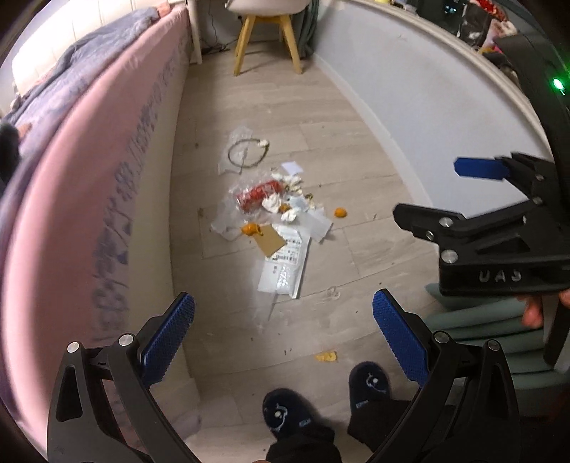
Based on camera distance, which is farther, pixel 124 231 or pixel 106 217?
pixel 124 231

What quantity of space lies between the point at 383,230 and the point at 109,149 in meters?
0.775

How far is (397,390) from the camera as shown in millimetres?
479

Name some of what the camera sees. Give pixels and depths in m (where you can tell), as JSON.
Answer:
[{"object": "yellow scrap", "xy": [326, 356], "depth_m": 0.531}, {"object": "white wall", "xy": [410, 107], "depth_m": 0.602}, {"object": "white mailer bag", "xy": [285, 269], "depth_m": 0.614}, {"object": "brown card", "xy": [271, 241], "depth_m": 0.643}, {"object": "red can", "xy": [259, 194], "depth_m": 0.666}, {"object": "pink sheet", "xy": [89, 178]}]

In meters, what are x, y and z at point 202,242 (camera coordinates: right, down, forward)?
(-0.246, 0.029, 0.643)

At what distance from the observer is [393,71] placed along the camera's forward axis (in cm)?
59.3

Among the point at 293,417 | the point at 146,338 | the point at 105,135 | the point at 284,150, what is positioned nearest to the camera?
the point at 146,338

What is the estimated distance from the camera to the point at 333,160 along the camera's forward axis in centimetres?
79.7

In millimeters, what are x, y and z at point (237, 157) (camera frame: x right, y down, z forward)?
(-169, -279, 777)

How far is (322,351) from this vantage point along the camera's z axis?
0.537m

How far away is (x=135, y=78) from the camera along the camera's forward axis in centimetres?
36.7

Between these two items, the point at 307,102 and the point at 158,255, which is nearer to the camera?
the point at 158,255

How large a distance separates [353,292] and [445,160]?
51.3 cm

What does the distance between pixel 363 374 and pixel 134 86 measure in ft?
3.174

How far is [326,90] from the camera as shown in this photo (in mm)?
1013

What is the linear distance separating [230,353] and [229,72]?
143.5cm

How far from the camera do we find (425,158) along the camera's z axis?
2.051ft

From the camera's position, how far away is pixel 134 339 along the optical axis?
0.067 m
